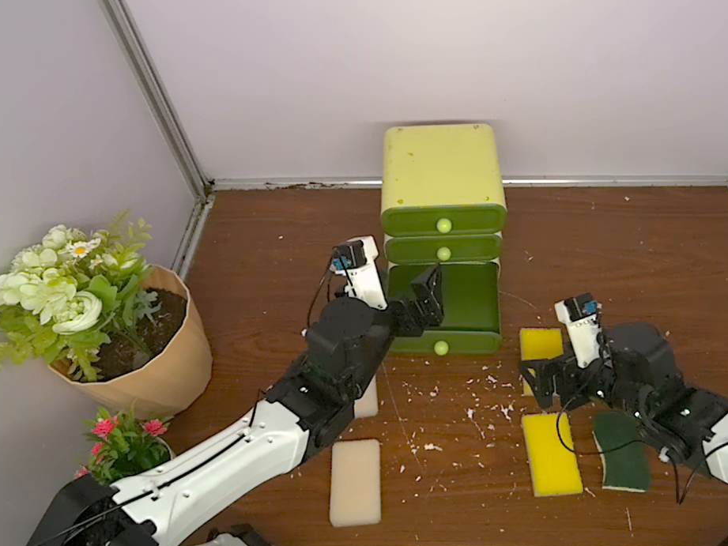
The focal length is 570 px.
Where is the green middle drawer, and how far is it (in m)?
(405, 248), 0.970 m
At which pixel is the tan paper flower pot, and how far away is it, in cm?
(158, 360), 78.0 cm
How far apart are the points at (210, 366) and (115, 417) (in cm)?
24.6
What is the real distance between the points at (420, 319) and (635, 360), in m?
0.260
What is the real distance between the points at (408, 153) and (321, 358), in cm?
45.6
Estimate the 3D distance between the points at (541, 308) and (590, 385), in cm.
32.2
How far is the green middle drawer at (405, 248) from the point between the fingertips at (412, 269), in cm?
16.9
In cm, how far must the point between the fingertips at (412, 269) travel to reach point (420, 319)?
9.8
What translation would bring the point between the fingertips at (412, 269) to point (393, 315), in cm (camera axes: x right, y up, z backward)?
-1.9, -5.2, 8.7
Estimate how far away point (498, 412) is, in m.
0.912
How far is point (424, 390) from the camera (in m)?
0.936
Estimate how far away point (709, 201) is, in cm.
122.3
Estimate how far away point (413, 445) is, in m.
0.883
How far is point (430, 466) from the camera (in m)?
0.859
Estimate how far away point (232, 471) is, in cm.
50.9
